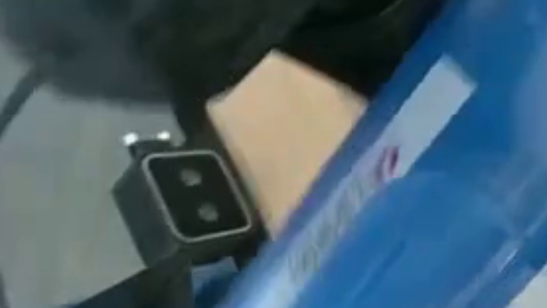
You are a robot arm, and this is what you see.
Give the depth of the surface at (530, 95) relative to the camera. 107 mm
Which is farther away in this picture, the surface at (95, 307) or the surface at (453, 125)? the surface at (453, 125)
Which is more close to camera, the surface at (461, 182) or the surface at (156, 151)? the surface at (461, 182)
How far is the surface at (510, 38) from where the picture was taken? 111 mm
